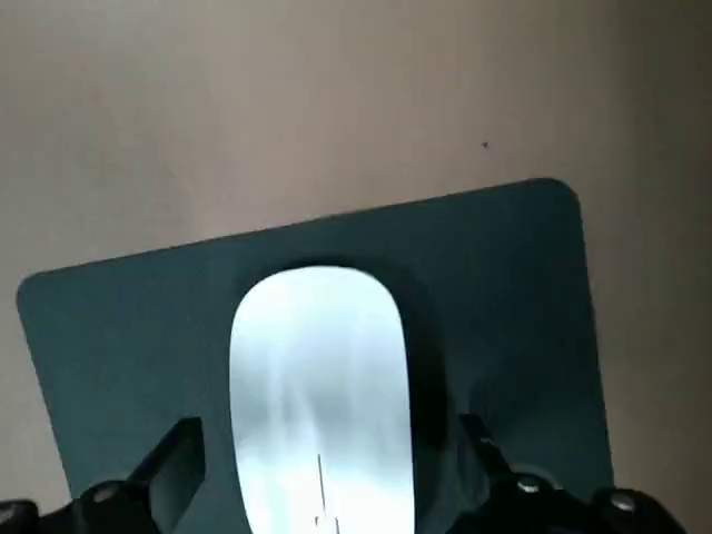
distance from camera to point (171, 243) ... 159 mm
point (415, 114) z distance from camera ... 144 mm
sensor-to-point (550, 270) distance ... 144 mm
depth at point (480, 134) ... 143 mm
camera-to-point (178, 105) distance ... 153 mm
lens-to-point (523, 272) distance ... 145 mm
